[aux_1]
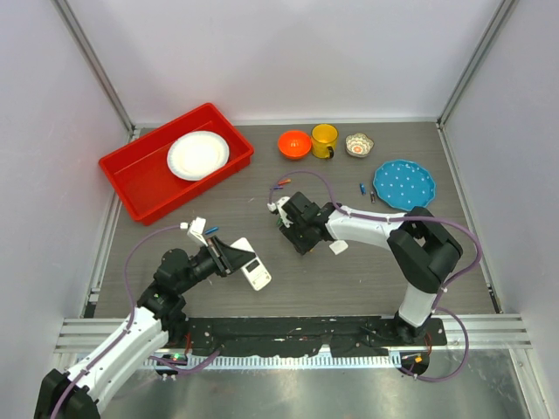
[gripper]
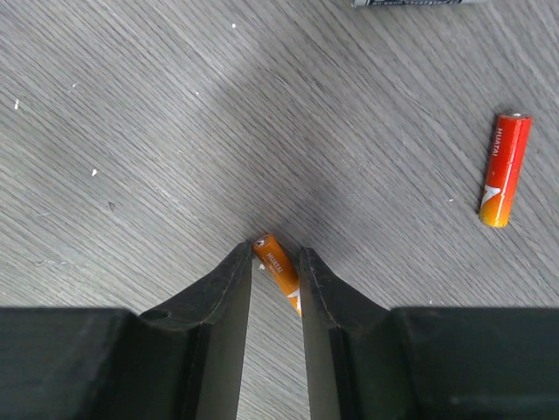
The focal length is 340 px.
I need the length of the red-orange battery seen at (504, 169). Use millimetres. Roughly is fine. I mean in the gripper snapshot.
43 mm.

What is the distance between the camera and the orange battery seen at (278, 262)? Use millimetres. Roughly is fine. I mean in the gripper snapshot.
144 mm.

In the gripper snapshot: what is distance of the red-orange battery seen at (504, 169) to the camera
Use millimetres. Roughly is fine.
124 mm.

